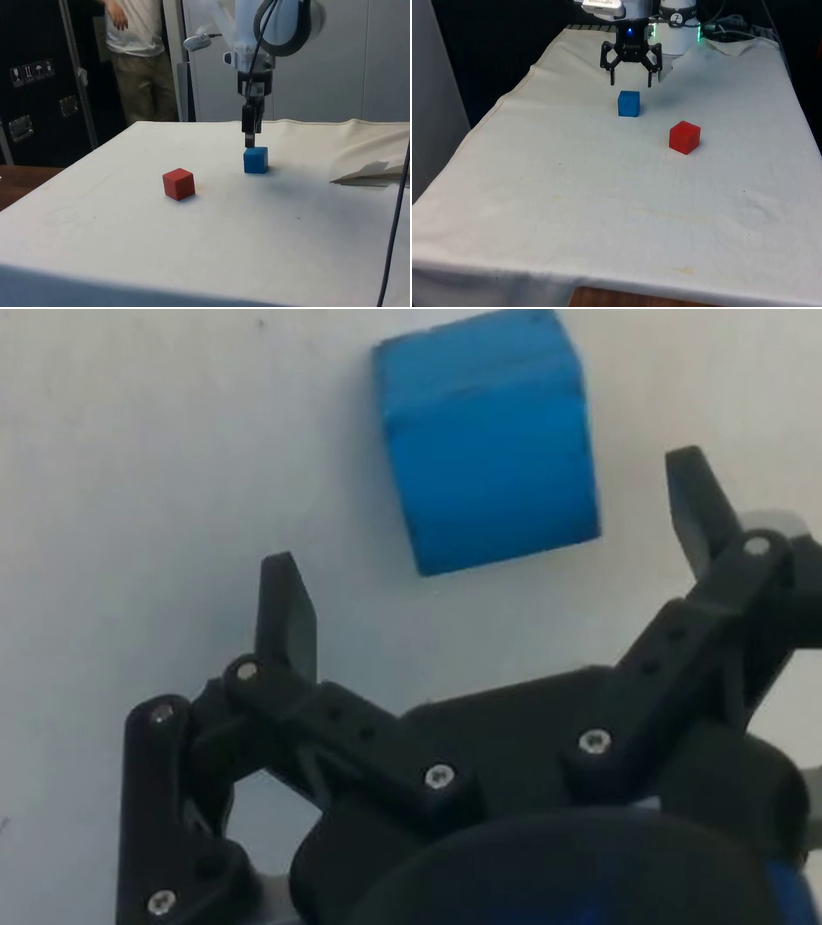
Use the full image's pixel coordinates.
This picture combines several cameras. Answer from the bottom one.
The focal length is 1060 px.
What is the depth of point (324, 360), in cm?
30.1
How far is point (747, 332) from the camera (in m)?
0.300
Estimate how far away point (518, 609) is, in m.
0.353
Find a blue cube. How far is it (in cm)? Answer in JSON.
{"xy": [488, 435], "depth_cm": 26.1}
